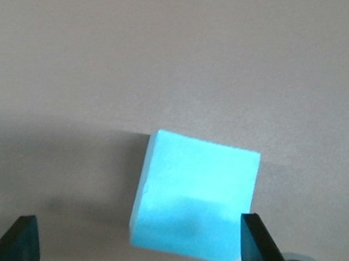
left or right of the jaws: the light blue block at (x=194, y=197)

Right.

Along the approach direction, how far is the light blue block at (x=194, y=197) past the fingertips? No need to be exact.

About 0.02 m.

